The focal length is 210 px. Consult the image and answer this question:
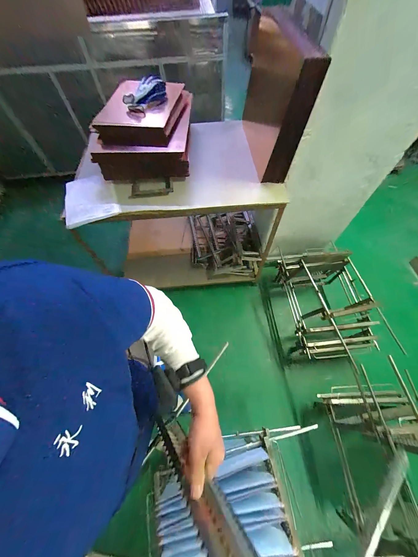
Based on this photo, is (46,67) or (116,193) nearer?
(116,193)

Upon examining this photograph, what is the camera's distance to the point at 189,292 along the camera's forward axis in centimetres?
185.0

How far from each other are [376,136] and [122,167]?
1123 mm

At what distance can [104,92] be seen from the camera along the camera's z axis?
5.509ft

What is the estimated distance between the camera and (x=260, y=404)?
1.50 m

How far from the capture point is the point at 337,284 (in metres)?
1.82

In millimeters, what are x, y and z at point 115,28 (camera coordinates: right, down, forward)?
(-628, -1687, 1398)

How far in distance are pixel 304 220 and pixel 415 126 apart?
651 mm

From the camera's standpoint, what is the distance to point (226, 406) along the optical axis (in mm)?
1539

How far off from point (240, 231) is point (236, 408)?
1.37 m

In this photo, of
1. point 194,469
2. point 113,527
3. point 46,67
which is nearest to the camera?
point 194,469

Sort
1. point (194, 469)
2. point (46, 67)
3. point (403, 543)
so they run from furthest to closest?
1. point (46, 67)
2. point (403, 543)
3. point (194, 469)

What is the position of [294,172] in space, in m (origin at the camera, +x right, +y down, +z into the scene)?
(0.435, -0.537, 1.054)

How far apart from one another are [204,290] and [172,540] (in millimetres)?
1407

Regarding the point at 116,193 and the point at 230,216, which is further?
the point at 230,216

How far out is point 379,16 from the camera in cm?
59.9

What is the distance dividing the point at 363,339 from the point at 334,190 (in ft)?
2.93

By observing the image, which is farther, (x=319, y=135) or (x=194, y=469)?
(x=319, y=135)

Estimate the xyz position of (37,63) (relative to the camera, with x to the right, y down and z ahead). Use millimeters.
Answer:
(-1156, -1451, 1401)

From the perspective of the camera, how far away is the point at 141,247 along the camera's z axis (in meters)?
1.74

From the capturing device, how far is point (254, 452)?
2.622 ft

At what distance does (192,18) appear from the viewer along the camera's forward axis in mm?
1636

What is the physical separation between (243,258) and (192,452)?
125.6cm
